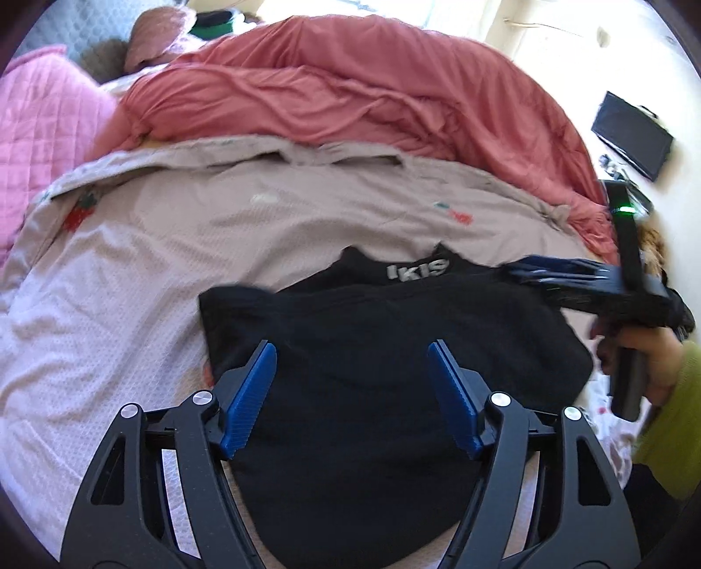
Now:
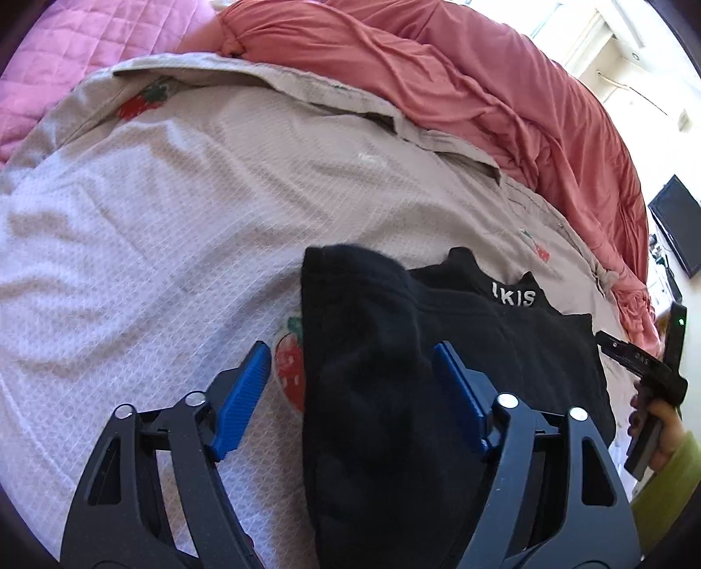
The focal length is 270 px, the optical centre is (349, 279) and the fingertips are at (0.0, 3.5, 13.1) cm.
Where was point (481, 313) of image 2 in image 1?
[360, 300]
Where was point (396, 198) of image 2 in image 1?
[280, 226]
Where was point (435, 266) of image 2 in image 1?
[321, 272]
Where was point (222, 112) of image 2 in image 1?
[138, 203]
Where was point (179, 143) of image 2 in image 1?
[112, 241]
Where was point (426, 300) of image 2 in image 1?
[298, 308]
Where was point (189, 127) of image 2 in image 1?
[117, 224]
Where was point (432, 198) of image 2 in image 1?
[313, 214]
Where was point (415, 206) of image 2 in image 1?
[298, 227]
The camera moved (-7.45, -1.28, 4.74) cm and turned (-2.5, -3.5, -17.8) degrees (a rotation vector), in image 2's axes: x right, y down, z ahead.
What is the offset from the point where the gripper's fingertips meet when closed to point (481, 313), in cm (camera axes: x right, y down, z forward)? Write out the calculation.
Match in image 1: (360, 300)
Lens distortion: too large to triangulate
Depth by eye ≈ 16.2 cm
Right of the camera ≈ 8.6 cm
Down from the camera ≈ 2.2 cm
From the fingertips = (right, down, depth) − fingertips = (8.6, 2.2, 16.2) − (0.0, 3.5, 13.1) = (8.6, -1.3, 3.1) cm
If I closed now, would that point be between the fingertips? no
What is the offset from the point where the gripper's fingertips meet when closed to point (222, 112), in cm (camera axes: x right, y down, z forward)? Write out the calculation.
Match in image 1: (138, 203)
Lens distortion: too large to triangulate
Depth by eye ≈ 19.2 cm
Right of the camera ≈ -11.6 cm
Down from the camera ≈ -15.3 cm
From the fingertips = (right, down, depth) − fingertips = (-11.6, -15.3, 19.2) − (0.0, 3.5, 13.1) = (-11.6, -18.8, 6.1) cm
If I closed now, would that point be between the fingertips? no
